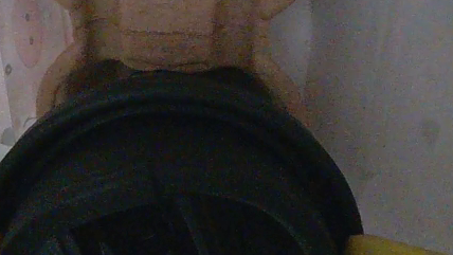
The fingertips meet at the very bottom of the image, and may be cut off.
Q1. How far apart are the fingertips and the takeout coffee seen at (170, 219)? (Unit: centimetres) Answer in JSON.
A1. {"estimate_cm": 1.6}

